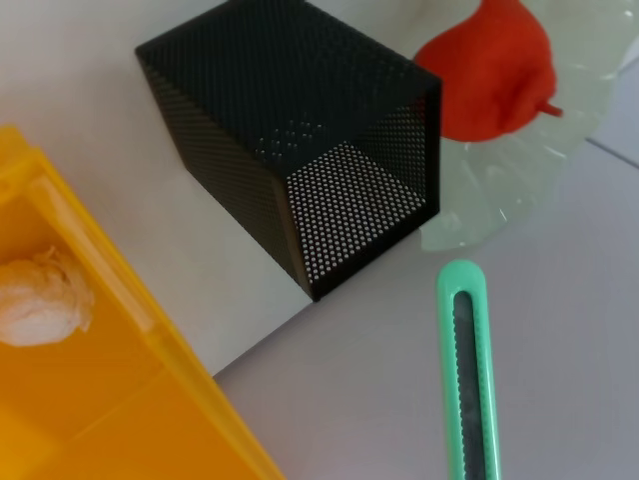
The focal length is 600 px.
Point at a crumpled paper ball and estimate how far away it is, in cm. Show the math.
Pixel: (40, 296)
Edges: (47, 246), (47, 343)
Size in pixels = 343 - 246 = 97 px
Real size ~ 4.5 cm
Depth = focal length * real size / size in pixels = 600 * 4.5 / 97 = 27.8 cm
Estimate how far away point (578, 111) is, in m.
0.435
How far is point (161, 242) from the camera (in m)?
0.323
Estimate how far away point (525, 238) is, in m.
0.464
